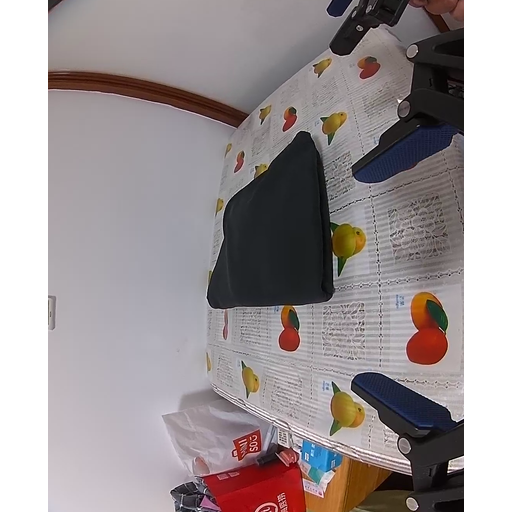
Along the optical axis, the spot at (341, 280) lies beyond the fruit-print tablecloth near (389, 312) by 7.2 cm.
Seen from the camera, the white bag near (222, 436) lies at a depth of 48.8 cm.
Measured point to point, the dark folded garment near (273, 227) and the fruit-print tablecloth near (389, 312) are 21.0 cm apart.
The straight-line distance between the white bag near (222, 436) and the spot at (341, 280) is 51.9 cm.
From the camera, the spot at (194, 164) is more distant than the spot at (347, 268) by 46.7 cm.
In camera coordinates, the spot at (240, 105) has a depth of 82.3 cm.
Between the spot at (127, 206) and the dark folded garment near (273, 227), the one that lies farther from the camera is the spot at (127, 206).
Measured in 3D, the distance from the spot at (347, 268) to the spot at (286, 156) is 22.0 cm.
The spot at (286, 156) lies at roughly 38.6 cm from the camera.
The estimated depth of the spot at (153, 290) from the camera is 63.1 cm.
